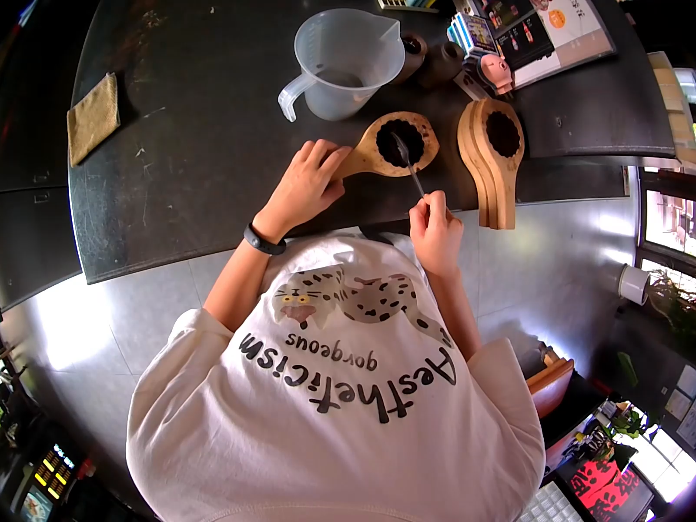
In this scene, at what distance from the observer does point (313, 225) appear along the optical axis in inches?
17.83

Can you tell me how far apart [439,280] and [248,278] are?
26.4 centimetres

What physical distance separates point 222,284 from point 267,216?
11.1 cm

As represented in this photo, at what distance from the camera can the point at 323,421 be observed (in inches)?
6.32

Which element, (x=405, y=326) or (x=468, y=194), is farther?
(x=468, y=194)

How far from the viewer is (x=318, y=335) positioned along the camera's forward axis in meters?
0.222

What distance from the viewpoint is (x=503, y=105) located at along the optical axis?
32.9cm

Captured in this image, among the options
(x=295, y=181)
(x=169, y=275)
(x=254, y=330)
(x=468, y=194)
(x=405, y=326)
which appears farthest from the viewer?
(x=169, y=275)

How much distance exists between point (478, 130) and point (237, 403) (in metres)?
0.452

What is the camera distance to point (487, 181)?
389 mm

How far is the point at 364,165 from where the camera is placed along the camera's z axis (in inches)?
14.47

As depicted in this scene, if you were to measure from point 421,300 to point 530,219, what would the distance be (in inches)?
64.53

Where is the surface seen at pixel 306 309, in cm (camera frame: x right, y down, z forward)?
(-3.8, 4.4, 24.0)

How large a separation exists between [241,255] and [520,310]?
2.089m

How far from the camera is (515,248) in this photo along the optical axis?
153.3cm

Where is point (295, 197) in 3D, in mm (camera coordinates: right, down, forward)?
(-67, -81, 328)

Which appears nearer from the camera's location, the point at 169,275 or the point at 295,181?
the point at 295,181

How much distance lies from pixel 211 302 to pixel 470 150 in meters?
0.457

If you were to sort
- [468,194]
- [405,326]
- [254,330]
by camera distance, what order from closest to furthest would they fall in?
[254,330] < [405,326] < [468,194]

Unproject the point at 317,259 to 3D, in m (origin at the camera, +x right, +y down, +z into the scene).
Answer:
(-0.042, -0.003, 0.368)

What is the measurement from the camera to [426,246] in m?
0.336

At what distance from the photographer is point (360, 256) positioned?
1.173ft
